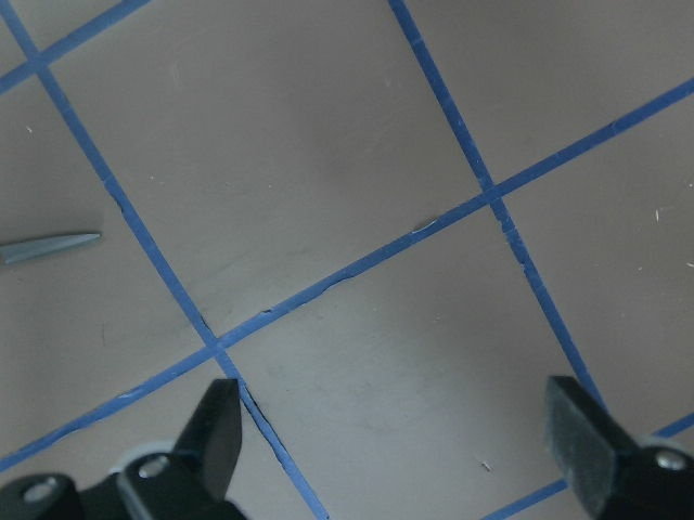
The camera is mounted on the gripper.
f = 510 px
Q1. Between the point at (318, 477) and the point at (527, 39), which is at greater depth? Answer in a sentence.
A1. The point at (318, 477) is deeper.

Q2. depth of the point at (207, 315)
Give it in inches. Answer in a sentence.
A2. It's roughly 15.2 in from the lens.

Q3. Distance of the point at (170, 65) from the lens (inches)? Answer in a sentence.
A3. The camera is 14.0 in from the point at (170, 65).

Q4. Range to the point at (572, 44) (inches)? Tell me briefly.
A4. 14.0 in, roughly.

